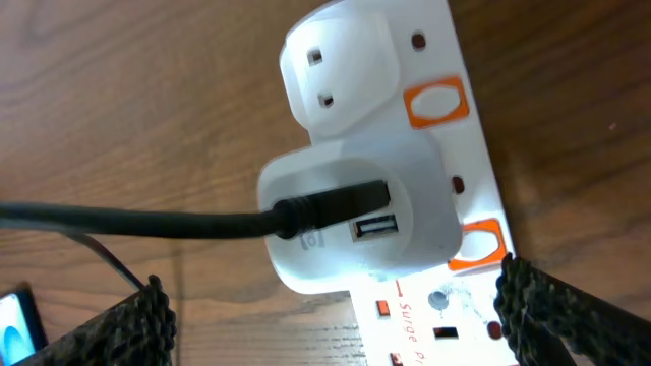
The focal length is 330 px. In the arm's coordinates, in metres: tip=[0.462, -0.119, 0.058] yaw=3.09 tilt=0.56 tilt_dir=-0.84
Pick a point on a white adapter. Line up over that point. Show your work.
White adapter: pixel (399, 240)
Spot straight below the gripper: (337, 288)
Gap right in the image ≈ 0.020 m
Gap up in the image ≈ 0.018 m
Image right, in the arm's axes = (cos(yaw), sin(yaw)) = (cos(3.09), sin(3.09)) = (-0.999, 0.052)
Image up, in the arm's axes = (-sin(yaw), cos(yaw)) = (-0.052, -0.999)
Move = gap right × image right + gap up × image up = 0.020 × (-0.999, 0.052) + 0.018 × (-0.052, -0.999) = (-0.021, -0.017) m
New position = tip + move = (0.462, -0.119) + (-0.021, -0.017) = (0.441, -0.136) m
Distance to move = √((-0.021)² + (-0.017)²) = 0.027 m
Lined up already (within 0.02 m)? 0.027 ≥ 0.02, so no
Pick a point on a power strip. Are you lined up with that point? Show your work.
Power strip: pixel (394, 74)
Spot straight below the gripper: (337, 288)
Gap right in the image ≈ 0.012 m
Gap up in the image ≈ 0.074 m
Image right, in the arm's axes = (cos(yaw), sin(yaw)) = (cos(3.09), sin(3.09)) = (-0.999, 0.052)
Image up, in the arm's axes = (-sin(yaw), cos(yaw)) = (-0.052, -0.999)
Move = gap right × image right + gap up × image up = 0.012 × (-0.999, 0.052) + 0.074 × (-0.052, -0.999) = (-0.016, -0.073) m
New position = tip + move = (0.462, -0.119) + (-0.016, -0.073) = (0.446, -0.192) m
Distance to move = √((-0.016)² + (-0.073)²) = 0.075 m
Lined up (within 0.02 m)? 0.075 ≥ 0.02, so no
